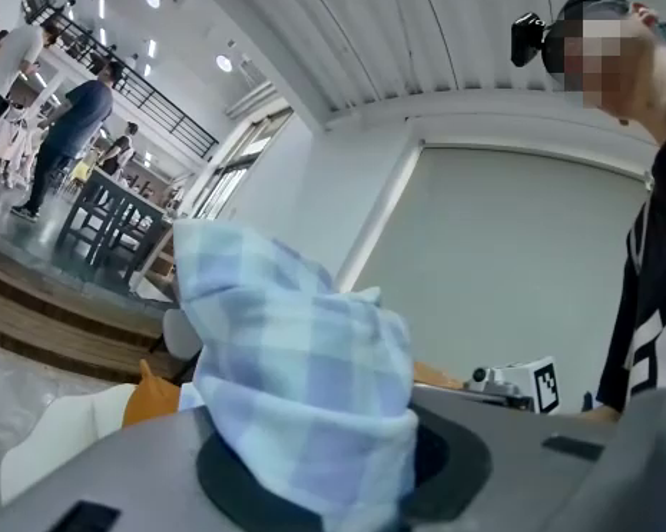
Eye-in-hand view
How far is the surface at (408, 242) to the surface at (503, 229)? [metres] 0.60
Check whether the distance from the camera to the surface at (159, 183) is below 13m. yes
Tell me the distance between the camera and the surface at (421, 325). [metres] 1.12
